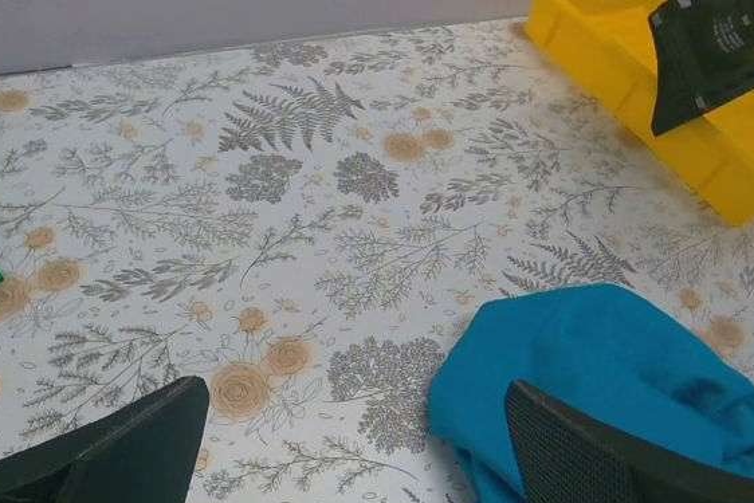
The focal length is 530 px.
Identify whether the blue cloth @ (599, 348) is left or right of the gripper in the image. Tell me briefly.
Right, I think.
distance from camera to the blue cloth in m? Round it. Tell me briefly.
Looks like 0.34 m.
